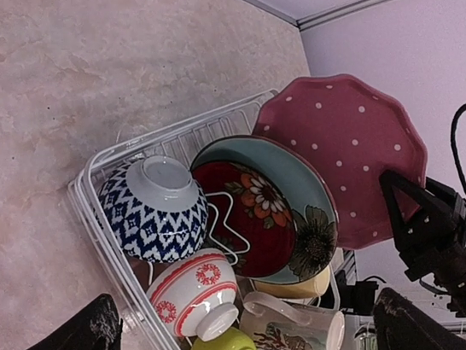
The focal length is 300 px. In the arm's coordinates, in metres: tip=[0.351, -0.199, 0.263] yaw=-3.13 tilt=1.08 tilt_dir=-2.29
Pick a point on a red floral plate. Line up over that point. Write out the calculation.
Red floral plate: pixel (349, 129)
Spot straight below the gripper: (47, 258)
Gap right in the image ≈ 0.183 m
Gap up in the image ≈ 0.123 m
Image right, in the arm's axes = (cos(yaw), sin(yaw)) = (cos(-3.13), sin(-3.13)) = (-1.000, -0.012)
Image up, in the arm's axes = (-sin(yaw), cos(yaw)) = (0.012, -1.000)
Move = gap right × image right + gap up × image up = 0.183 × (-1.000, -0.012) + 0.123 × (0.012, -1.000) = (-0.182, -0.125) m
New position = tip + move = (0.351, -0.199) + (-0.182, -0.125) = (0.169, -0.324) m
Length of the move = √((-0.182)² + (-0.125)²) = 0.221 m
Lined up to begin with (within 0.02 m)? 0.221 ≥ 0.02, so no
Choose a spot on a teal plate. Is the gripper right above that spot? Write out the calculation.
Teal plate: pixel (305, 191)
Spot straight below the gripper: (47, 258)
Gap right in the image ≈ 0.175 m
Gap up in the image ≈ 0.069 m
Image right, in the arm's axes = (cos(yaw), sin(yaw)) = (cos(-3.13), sin(-3.13)) = (-1.000, -0.012)
Image up, in the arm's axes = (-sin(yaw), cos(yaw)) = (0.012, -1.000)
Move = gap right × image right + gap up × image up = 0.175 × (-1.000, -0.012) + 0.069 × (0.012, -1.000) = (-0.174, -0.071) m
New position = tip + move = (0.351, -0.199) + (-0.174, -0.071) = (0.177, -0.270) m
Length of the move = √((-0.174)² + (-0.071)²) = 0.188 m
Lined up (within 0.02 m)? 0.188 ≥ 0.02, so no
